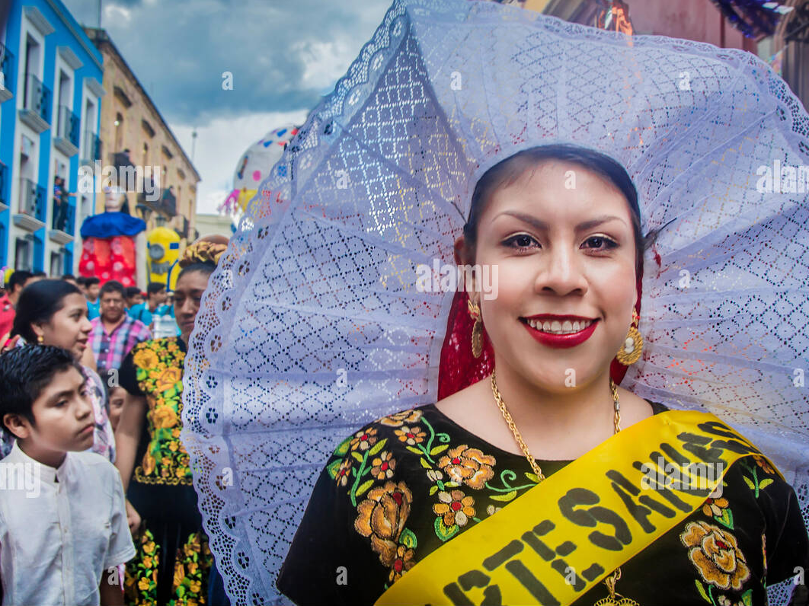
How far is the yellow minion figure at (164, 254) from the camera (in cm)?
431.8
